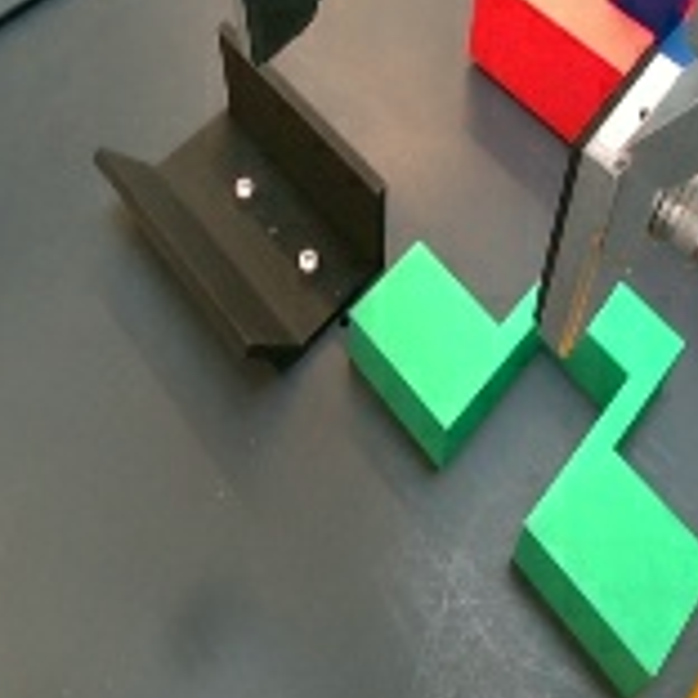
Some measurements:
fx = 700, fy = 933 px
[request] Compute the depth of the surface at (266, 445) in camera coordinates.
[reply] About 0.322 m.
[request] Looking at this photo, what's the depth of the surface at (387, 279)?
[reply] About 0.320 m.
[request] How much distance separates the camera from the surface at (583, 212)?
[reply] About 0.115 m.
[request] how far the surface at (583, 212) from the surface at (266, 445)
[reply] About 0.227 m.
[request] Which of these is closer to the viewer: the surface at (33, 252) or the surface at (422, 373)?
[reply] The surface at (422, 373).
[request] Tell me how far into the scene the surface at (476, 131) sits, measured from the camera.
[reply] About 0.396 m.
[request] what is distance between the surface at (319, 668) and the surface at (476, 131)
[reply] About 0.236 m.
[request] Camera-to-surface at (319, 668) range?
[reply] About 0.284 m.
